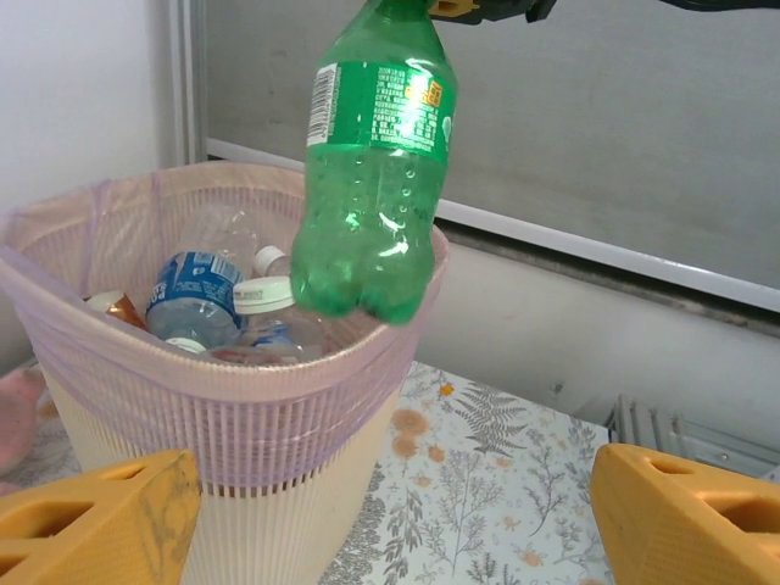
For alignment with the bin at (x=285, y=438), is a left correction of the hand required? yes
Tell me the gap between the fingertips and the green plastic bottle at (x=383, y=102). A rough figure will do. 14 cm
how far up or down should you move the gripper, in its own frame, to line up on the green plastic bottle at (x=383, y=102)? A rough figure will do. up 6 cm
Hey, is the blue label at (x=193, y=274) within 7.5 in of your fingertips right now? no
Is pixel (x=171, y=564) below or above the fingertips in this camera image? below
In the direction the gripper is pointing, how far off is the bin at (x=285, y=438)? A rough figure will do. 11 cm
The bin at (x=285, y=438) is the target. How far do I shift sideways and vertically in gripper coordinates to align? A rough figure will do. left 5 cm and down 9 cm
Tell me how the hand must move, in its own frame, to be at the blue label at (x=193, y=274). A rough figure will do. left 14 cm, down 6 cm and forward 23 cm
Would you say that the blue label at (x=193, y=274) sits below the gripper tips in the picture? no
